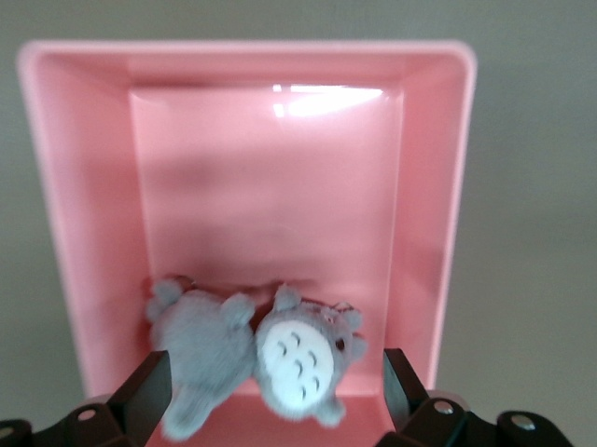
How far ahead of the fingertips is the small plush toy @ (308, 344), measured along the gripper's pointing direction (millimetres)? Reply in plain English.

Along where the gripper points, the separation between its tips and the small plush toy @ (308, 344) is 113mm.

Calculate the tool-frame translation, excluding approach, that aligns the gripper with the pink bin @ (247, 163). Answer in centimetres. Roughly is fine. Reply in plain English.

The sideways and vertical offset from the gripper's axis to the pink bin @ (247, 163) is 3cm to the left and 9cm up.

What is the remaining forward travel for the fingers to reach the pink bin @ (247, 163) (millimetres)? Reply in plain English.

Along the gripper's pointing direction, the pink bin @ (247, 163) lies ahead of the fingertips by 146mm.

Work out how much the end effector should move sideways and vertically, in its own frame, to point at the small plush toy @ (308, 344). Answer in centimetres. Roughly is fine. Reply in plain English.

Aligning the claw with the small plush toy @ (308, 344) in the end effector's frame takes 2cm to the right and 5cm down.

